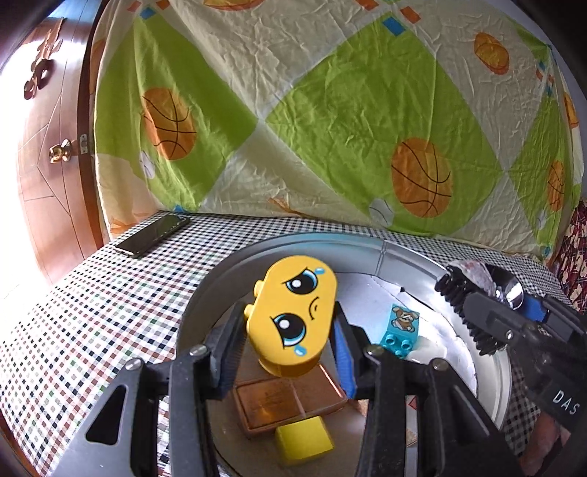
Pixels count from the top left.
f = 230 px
depth from camera for the surface at x=224, y=337 8.6 cm
Need to know the nearer one: the surface at x=306, y=216 or the surface at x=181, y=312. the surface at x=181, y=312
Is the surface at x=392, y=232 at a shallower depth than the surface at x=374, y=156? no
Is the surface at x=290, y=322 more in the foreground than the surface at x=217, y=171? yes
distance the surface at x=392, y=232 and the surface at x=181, y=312 43.0 cm
